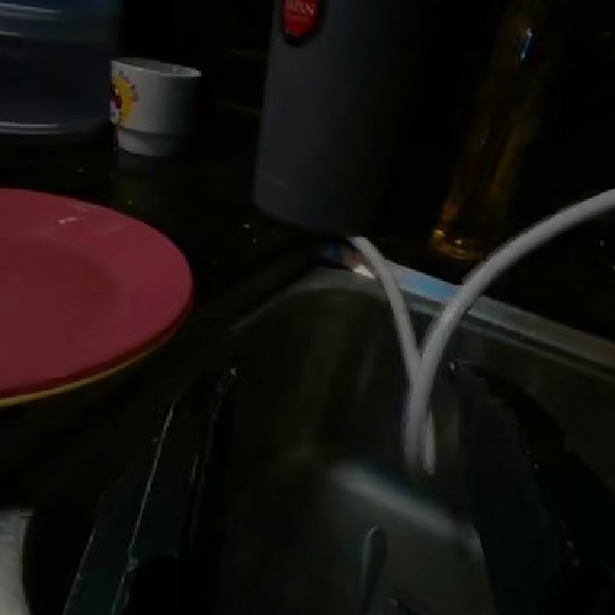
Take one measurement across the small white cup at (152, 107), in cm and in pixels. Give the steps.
True size ≈ 7.8 cm
Opposite edges: (111, 100), (192, 115)
Size in pixels = √((192 − 111)² + (115 − 100)²) = 82 px
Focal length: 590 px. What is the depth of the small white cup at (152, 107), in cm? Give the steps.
Depth = focal length × true size ÷ size in pixels = 590 × 7.8 ÷ 82 = 56.1 cm
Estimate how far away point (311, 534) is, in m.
0.49
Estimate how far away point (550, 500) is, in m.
0.07
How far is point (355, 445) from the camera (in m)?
0.51
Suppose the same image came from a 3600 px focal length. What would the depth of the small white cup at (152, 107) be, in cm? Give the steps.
Depth = focal length × true size ÷ size in pixels = 3600 × 7.8 ÷ 82 = 342.4 cm
